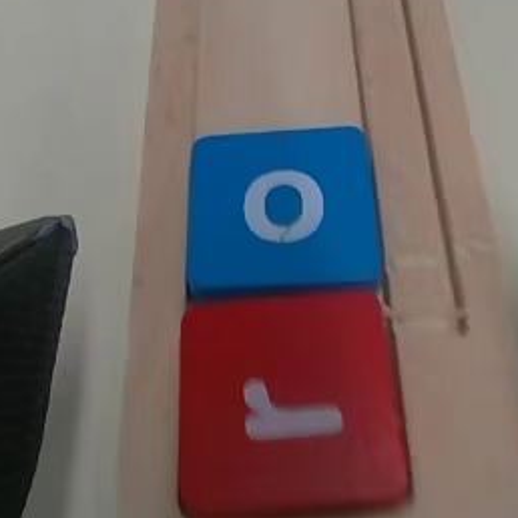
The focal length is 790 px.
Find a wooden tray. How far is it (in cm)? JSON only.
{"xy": [302, 17], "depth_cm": 16.7}
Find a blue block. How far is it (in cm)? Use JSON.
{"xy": [284, 217], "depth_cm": 13.0}
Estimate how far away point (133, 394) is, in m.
0.12
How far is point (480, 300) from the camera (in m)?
0.13
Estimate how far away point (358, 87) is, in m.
0.16
